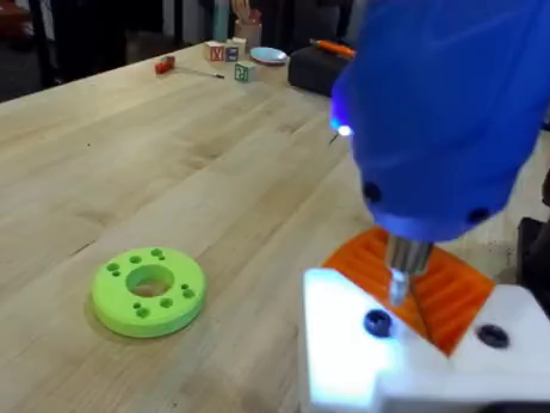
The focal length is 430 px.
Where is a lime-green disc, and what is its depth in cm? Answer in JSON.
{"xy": [149, 288], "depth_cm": 37.0}
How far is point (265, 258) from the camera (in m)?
0.431
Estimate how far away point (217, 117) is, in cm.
68.1
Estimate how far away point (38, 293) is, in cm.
35.5
